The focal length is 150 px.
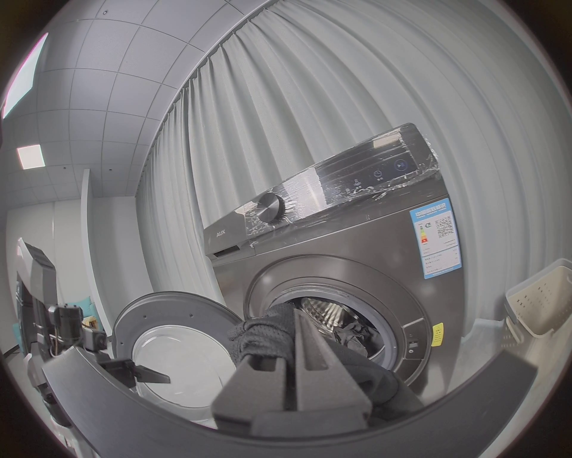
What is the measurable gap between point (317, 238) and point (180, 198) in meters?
1.522

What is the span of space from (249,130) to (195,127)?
73.3 cm

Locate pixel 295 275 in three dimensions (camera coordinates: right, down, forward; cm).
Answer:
(1.8, 9.7, 31.0)

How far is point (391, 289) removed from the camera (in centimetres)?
21.6

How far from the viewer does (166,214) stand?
1.560 metres

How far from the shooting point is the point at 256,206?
1.086 feet

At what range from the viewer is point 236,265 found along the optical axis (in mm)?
384

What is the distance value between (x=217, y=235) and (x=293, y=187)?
0.261 m

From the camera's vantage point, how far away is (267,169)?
0.841 meters

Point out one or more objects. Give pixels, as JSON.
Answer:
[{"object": "little yellow sticker", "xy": [438, 334]}, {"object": "cream laundry basket", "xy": [539, 295]}]

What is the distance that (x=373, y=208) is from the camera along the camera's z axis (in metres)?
0.213

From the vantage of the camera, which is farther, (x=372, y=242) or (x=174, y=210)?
(x=174, y=210)

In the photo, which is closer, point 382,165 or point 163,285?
point 382,165

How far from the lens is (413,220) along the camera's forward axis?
0.611 feet

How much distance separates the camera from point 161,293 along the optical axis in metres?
0.313

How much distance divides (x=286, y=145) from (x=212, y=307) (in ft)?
2.574

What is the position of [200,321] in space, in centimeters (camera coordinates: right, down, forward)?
(-21.6, 23.5, 32.4)

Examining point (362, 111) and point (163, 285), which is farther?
point (163, 285)
